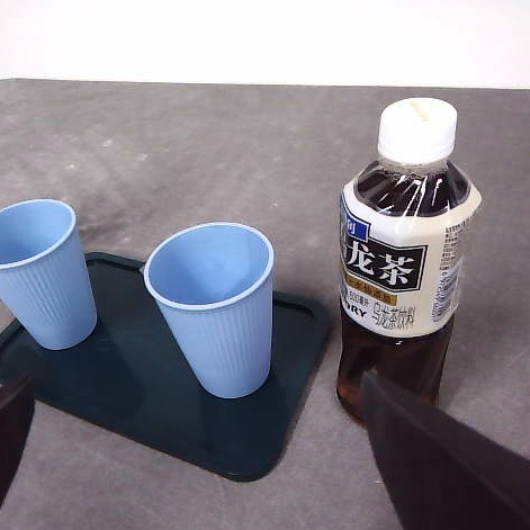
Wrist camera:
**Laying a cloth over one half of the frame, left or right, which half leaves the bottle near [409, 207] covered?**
Right

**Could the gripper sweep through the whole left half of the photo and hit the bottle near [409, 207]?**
No

